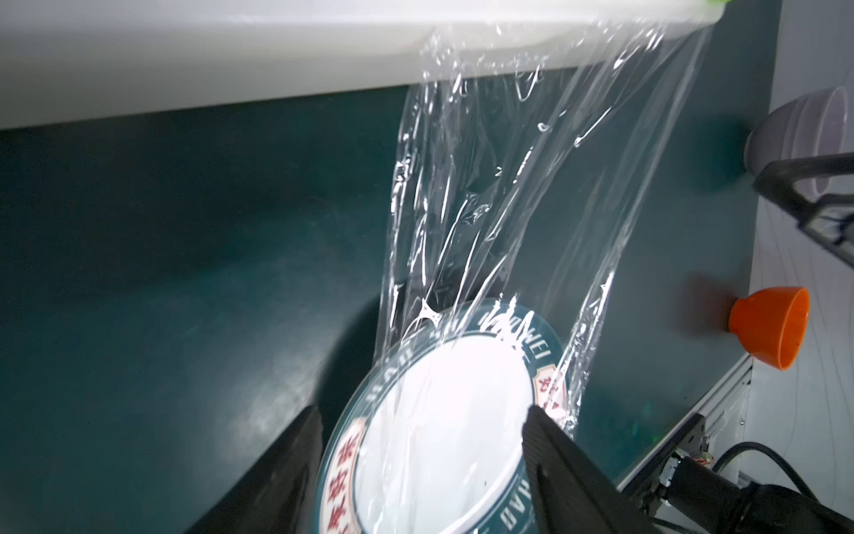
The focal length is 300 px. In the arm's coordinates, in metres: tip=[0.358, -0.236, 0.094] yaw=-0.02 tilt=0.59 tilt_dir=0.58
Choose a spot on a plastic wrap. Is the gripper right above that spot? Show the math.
Plastic wrap: at (514, 332)
Where the gripper would land: (352, 338)
Gap right in the image ≈ 0.112 m
Gap up in the image ≈ -0.015 m (measured in the arm's xy plane; from this camera angle, the point appears above the landing spot)
Image right, in the arm's axes = (cos(yaw), sin(yaw)) = (cos(-0.02), sin(-0.02)) = (1.000, -0.020)
Image up, in the arm's axes = (-sin(yaw), cos(yaw)) = (0.020, 1.000)
Move = gap right × image right + gap up × image up = 0.112 × (1.000, -0.020) + (-0.015) × (0.020, 1.000) = (0.112, -0.017) m
Goal = tip + move = (0.358, -0.236) + (0.112, -0.017) = (0.470, -0.253) m
Length of the move = √(0.112² + (-0.017)²) = 0.113 m
Lined up (within 0.02 m)? 0.113 ≥ 0.02, so no
